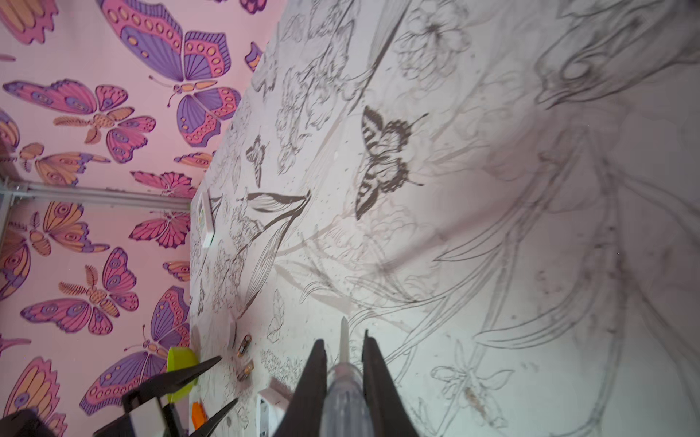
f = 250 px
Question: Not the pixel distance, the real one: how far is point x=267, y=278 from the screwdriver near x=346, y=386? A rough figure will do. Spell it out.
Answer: twenty-nine centimetres

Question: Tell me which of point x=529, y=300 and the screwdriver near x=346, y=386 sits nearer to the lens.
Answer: the screwdriver near x=346, y=386

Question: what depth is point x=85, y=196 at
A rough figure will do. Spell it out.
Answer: sixty-nine centimetres

